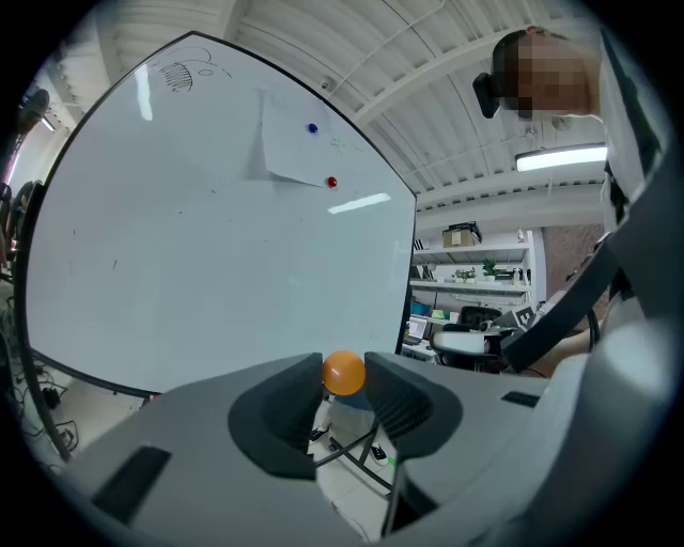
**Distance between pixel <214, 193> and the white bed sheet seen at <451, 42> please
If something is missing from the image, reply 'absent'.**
absent

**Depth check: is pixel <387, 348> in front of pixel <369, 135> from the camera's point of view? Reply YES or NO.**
YES

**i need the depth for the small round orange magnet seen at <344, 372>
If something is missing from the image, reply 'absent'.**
The z-distance from the camera to the small round orange magnet seen at <344, 372> is 0.11 m.

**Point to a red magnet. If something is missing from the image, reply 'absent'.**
<332, 184>

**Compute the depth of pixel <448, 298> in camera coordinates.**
Along the camera's viewing axis, pixel <448, 298> is 3.21 m out.

